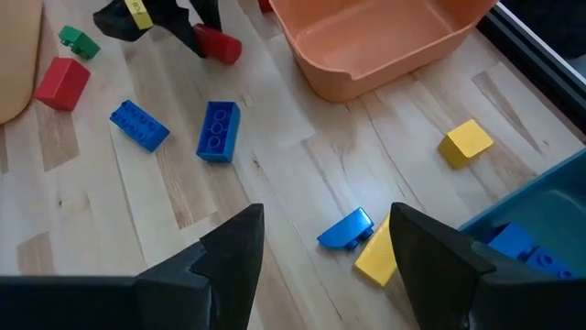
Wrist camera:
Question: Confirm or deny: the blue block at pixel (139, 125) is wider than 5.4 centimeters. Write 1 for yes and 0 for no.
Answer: 0

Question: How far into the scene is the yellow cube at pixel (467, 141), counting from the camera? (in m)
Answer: roughly 0.270 meters

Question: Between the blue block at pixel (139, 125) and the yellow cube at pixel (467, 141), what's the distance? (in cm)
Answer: roughly 34.4 centimeters

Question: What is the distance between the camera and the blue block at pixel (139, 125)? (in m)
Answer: roughly 0.337 meters

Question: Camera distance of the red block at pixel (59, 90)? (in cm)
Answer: roughly 36.1 centimeters

